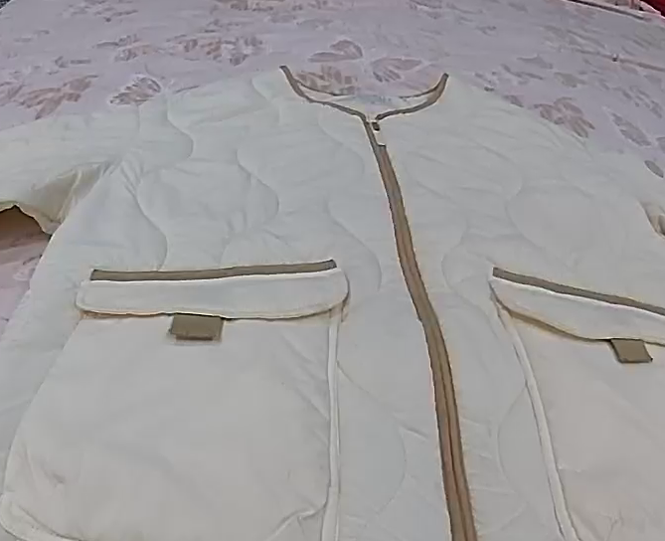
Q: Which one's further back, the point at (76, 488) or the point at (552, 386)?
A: It would be the point at (552, 386).
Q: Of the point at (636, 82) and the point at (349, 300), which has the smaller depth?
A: It looks like the point at (349, 300) is nearer.
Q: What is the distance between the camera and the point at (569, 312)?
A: The depth is 37.8 centimetres.
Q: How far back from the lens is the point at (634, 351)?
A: Roughly 35.5 centimetres.
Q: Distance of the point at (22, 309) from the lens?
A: Close to 33.4 centimetres.
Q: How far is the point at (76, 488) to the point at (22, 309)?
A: About 14.1 centimetres apart.
